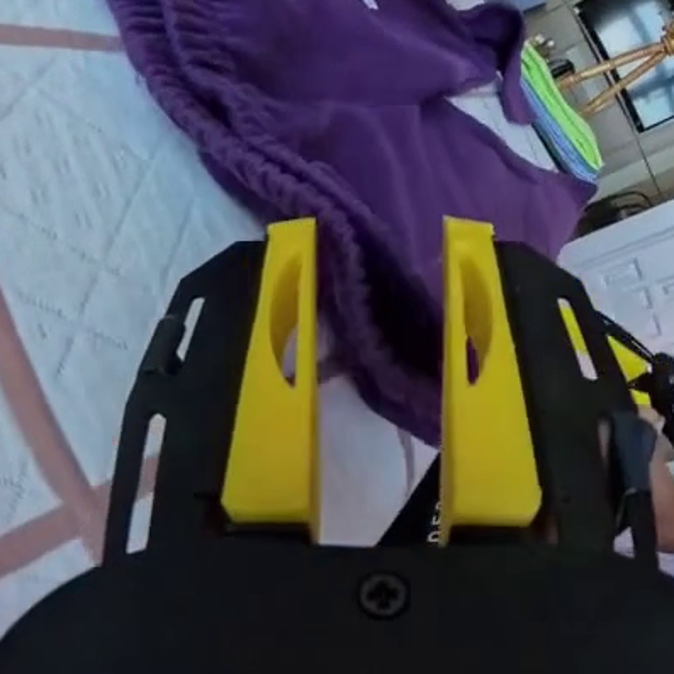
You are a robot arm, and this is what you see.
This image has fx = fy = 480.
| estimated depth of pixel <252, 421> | 80 mm. |
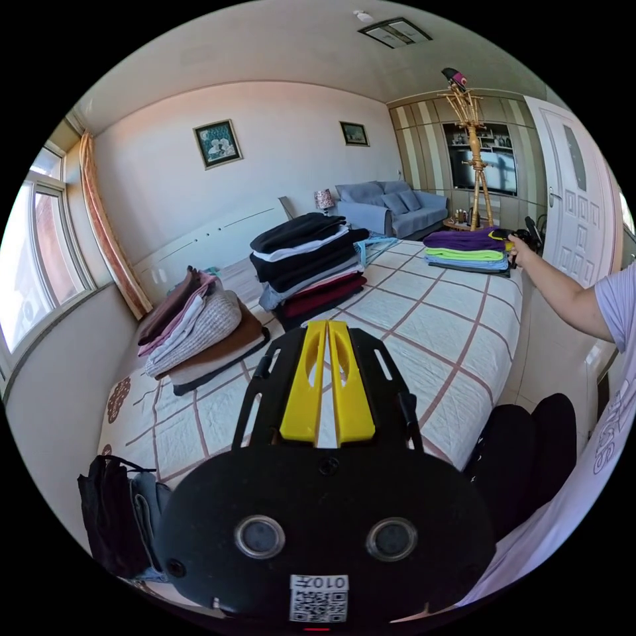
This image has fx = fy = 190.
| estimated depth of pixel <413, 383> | 409 mm. |
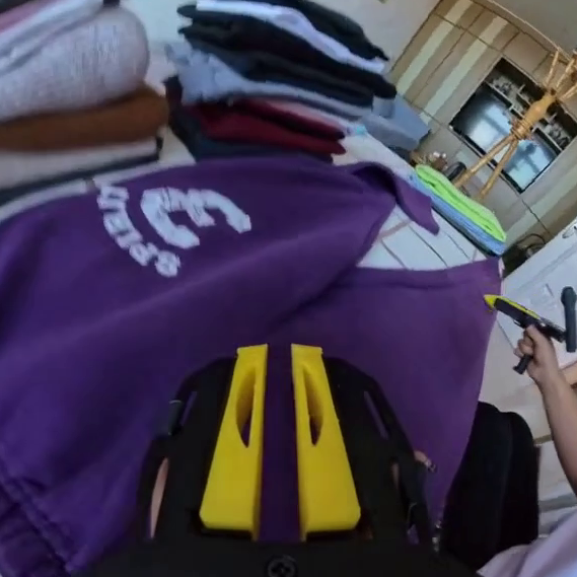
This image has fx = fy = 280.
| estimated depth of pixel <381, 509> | 54 mm. |
